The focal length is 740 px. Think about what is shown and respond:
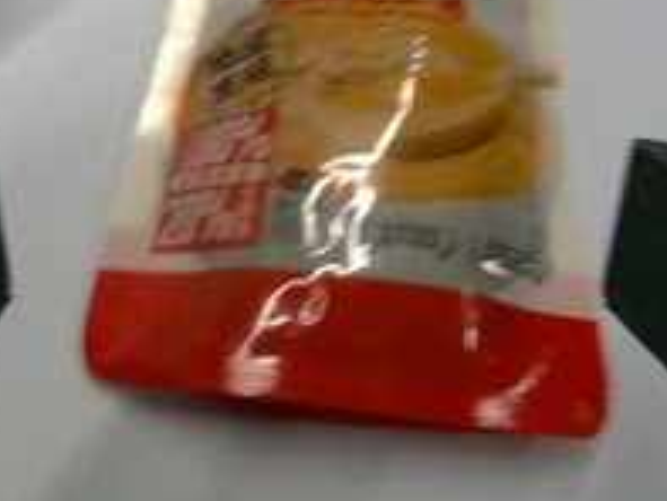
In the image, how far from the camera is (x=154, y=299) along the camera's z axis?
134 millimetres

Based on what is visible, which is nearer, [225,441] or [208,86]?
[225,441]

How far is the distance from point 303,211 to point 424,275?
24mm

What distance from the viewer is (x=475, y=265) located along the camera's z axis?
13.1 centimetres

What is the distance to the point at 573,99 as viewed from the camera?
0.17m

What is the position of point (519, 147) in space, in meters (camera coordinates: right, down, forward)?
(0.036, -0.021, 0.147)

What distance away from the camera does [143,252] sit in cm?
13.9

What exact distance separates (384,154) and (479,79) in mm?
29

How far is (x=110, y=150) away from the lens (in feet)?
0.52

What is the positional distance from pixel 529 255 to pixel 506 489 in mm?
40

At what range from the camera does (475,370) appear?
12.6 centimetres

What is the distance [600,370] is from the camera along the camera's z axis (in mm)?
132

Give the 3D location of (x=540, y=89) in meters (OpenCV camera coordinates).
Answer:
(0.044, -0.035, 0.161)

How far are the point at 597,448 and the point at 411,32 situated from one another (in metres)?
0.09

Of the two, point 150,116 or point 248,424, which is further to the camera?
point 150,116

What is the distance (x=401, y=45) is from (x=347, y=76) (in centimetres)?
1.4

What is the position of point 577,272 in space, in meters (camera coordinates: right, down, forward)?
(0.044, 0.004, 0.141)

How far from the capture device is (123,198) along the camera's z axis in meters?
0.15

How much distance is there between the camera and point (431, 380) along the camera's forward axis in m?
0.12
